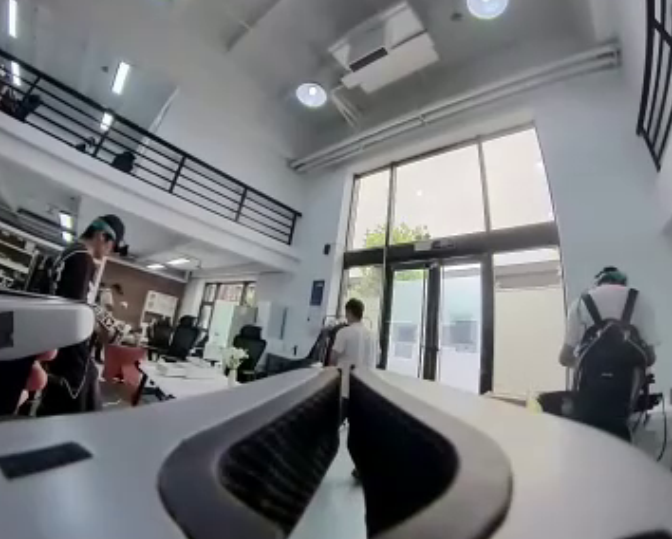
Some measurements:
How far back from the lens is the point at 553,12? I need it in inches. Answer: 101.7 inches.
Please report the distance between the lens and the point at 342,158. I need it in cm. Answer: 540.4 centimeters.
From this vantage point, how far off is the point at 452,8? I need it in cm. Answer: 308.9 centimeters.
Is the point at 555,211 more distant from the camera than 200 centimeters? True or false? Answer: True.
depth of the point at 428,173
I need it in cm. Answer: 453.9 centimeters.
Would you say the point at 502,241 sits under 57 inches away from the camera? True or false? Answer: False.
